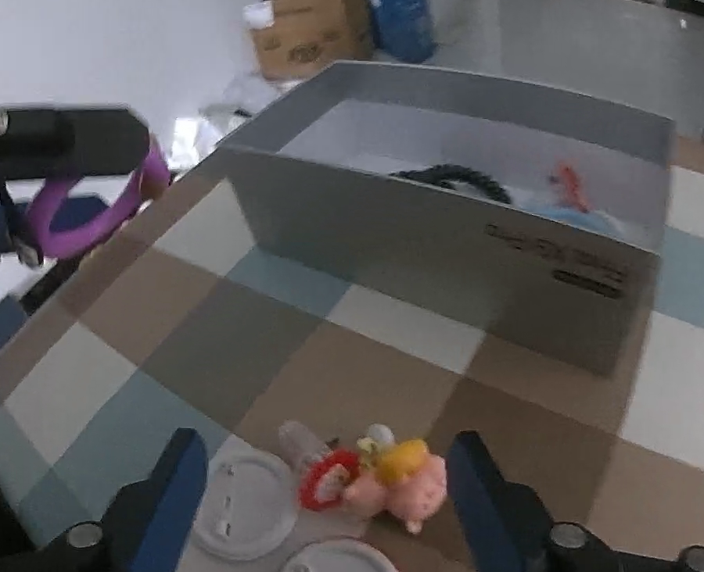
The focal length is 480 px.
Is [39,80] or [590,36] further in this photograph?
[590,36]

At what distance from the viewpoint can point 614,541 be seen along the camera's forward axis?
11.8 centimetres

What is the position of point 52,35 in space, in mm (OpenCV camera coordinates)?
(-593, -519, 740)

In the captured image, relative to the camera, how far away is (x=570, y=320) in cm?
15.1

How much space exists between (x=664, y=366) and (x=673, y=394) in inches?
0.49

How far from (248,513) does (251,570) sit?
21 millimetres

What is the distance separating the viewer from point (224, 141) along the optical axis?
0.667ft

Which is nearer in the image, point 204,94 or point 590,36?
point 204,94

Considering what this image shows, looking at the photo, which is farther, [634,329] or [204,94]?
[204,94]

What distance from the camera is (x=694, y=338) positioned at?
16.0 cm

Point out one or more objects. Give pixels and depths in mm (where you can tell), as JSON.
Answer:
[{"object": "grey box", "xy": [440, 232], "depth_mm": 161}, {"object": "bracelet", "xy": [89, 228]}, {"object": "red ring", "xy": [328, 477]}]

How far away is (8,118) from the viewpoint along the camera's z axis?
0.261 ft

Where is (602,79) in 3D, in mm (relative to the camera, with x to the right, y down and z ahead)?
(729, -606, 1174)

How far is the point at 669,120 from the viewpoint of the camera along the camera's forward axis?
0.531 ft

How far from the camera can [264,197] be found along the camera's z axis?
206mm

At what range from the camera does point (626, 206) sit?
201 millimetres

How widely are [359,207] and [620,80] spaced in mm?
1385

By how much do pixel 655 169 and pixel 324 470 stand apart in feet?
0.610
